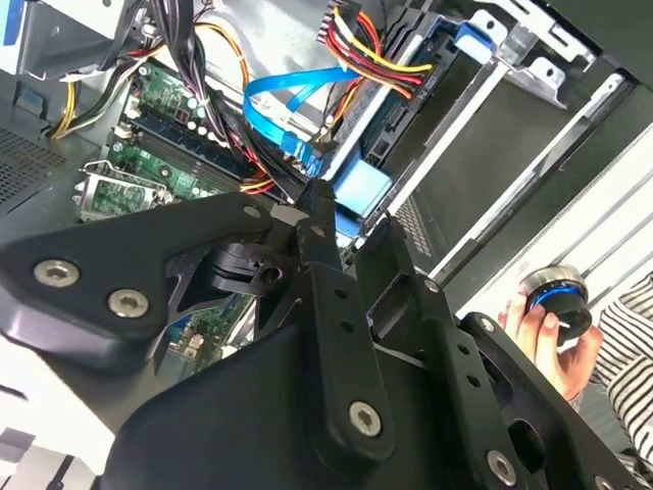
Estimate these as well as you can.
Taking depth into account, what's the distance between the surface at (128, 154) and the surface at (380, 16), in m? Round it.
Close to 0.24 m.
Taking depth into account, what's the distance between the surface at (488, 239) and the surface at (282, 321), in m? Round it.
Close to 0.15 m.
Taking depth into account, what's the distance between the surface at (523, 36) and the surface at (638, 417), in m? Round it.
Close to 0.73 m.
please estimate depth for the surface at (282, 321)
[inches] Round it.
That's 4 in.
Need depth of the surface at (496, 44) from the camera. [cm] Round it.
Around 17 cm.
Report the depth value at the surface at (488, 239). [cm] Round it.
Looks like 21 cm.
